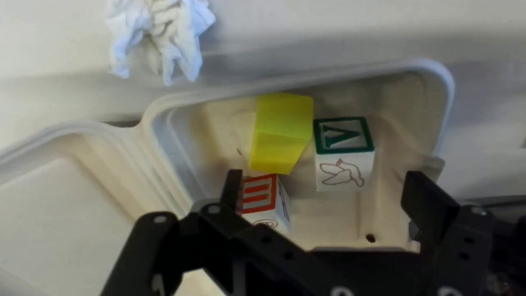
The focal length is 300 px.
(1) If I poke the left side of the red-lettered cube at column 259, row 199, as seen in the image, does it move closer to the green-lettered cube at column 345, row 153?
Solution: Yes.
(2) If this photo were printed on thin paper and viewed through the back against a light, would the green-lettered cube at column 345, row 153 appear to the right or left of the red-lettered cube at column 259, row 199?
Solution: Left.
